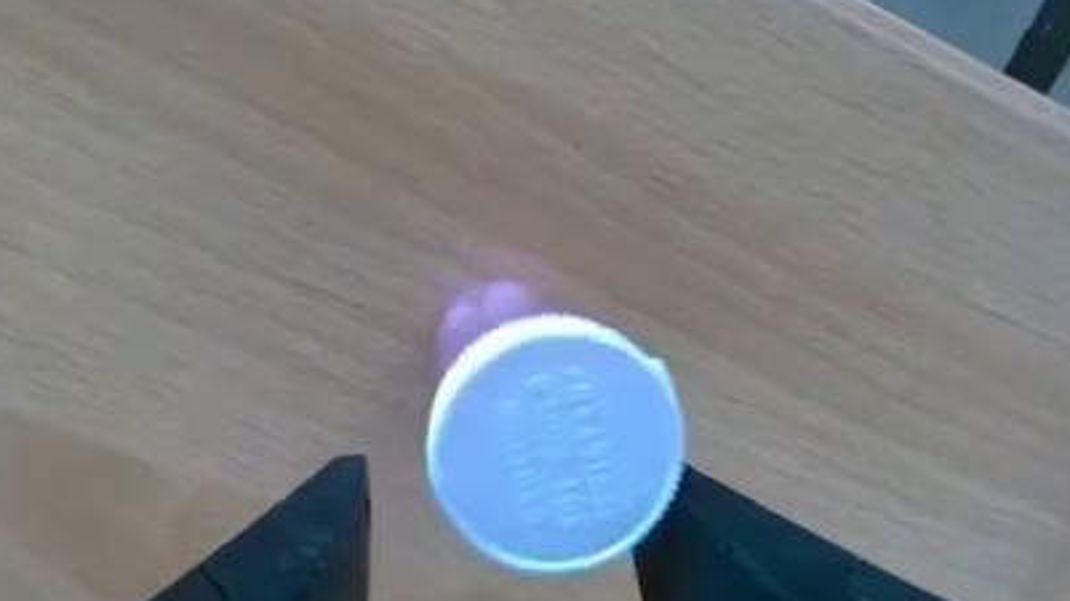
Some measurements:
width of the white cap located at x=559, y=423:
27 mm
